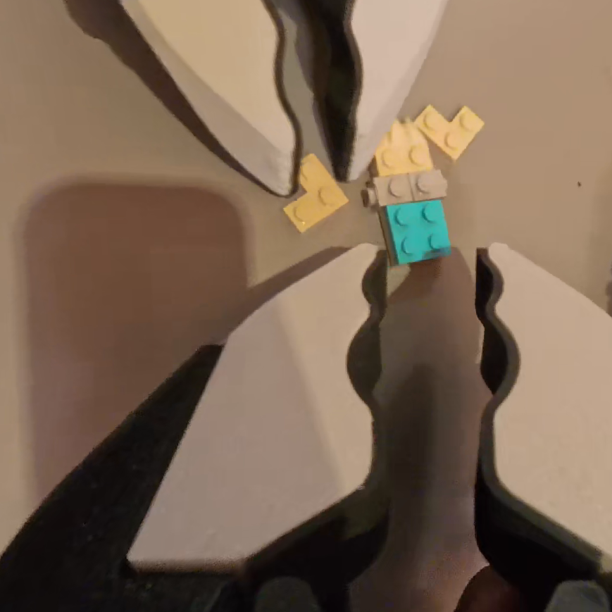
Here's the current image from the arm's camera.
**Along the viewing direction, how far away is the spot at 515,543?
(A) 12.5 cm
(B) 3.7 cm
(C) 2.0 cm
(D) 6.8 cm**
D

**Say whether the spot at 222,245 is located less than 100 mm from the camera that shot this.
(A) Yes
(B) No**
B

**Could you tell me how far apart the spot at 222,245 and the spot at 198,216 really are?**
0.9 cm

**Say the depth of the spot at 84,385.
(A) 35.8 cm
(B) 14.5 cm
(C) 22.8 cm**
B

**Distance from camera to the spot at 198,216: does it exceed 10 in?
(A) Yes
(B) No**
B

